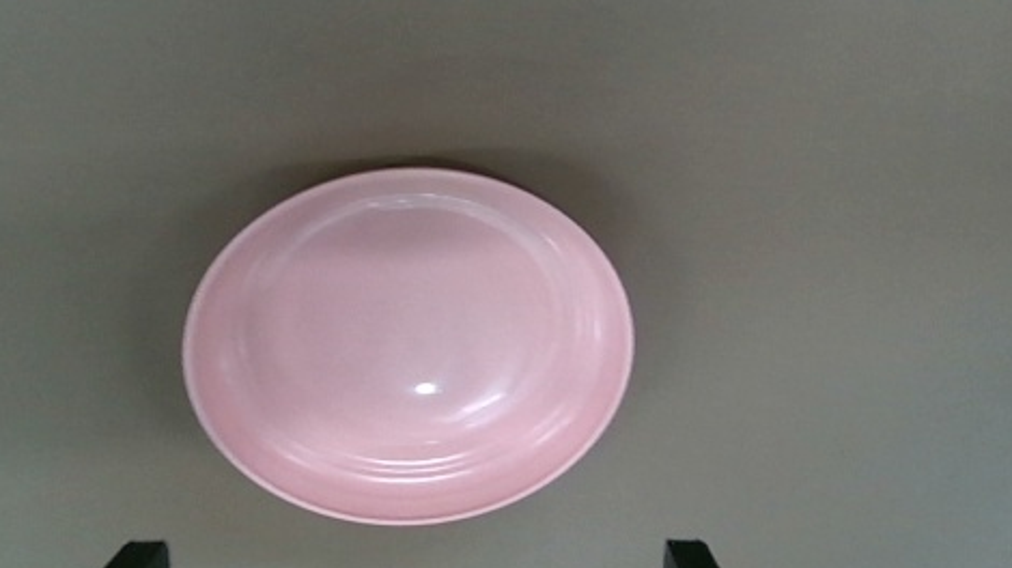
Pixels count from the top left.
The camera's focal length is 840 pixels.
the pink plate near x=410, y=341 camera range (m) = 0.392
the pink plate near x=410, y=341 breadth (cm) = 19.6
